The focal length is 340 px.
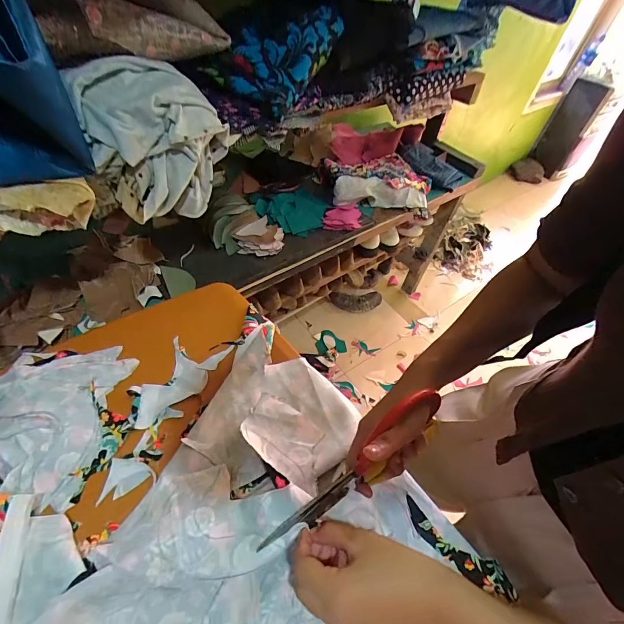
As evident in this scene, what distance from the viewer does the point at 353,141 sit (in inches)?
41.71

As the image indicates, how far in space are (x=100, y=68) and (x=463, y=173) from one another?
950mm

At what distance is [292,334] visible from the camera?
131.7 centimetres

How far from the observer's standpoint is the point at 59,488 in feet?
1.174

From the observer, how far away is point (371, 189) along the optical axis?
2.819 ft

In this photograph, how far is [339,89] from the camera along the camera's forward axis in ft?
2.059

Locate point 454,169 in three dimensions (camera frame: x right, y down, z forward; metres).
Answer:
(0.429, -0.429, 1.025)

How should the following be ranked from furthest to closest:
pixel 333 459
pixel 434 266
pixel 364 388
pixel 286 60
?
1. pixel 434 266
2. pixel 364 388
3. pixel 286 60
4. pixel 333 459

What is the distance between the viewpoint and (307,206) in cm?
83.9

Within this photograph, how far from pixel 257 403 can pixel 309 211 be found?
0.546 m

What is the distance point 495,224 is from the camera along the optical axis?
1.975 m

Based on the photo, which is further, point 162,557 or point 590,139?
point 590,139

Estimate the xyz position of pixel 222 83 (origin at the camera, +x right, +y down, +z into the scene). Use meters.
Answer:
(-0.144, -0.366, 0.547)

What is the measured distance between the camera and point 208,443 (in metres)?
0.390

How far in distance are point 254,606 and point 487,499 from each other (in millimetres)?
279

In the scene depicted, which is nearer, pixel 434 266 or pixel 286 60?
pixel 286 60

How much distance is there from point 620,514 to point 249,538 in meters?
0.278

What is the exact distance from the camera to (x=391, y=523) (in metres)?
0.360

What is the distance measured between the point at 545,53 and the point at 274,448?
2129mm

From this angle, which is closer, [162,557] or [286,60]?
[162,557]

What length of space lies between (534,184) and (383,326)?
1.590 meters

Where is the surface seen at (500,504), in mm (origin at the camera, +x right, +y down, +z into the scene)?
(211, 216, 382)

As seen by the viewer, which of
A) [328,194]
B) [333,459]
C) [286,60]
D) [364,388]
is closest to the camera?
[333,459]
